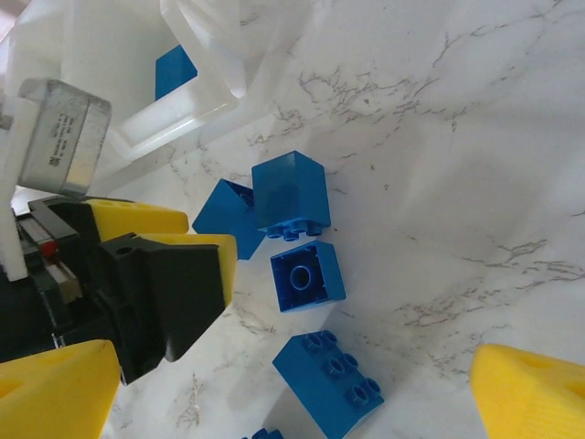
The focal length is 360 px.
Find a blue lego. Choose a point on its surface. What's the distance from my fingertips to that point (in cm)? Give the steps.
Where the fingertips would meet: pixel (294, 361), depth ≈ 9.3 cm
Blue lego: pixel (324, 377), depth ≈ 16.5 cm
Forward = object depth − fingertip depth = 16.5 − 9.3 = 7.2 cm
Right of the fingertips ≈ 1.4 cm
Down from the fingertips ≈ 3.5 cm
Distance = √(forward² + right² + down²) = √(7.2² + 1.4² + 3.5²) = 8.1 cm
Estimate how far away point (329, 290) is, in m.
0.181
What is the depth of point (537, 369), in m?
0.074
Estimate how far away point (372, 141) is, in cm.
20.5
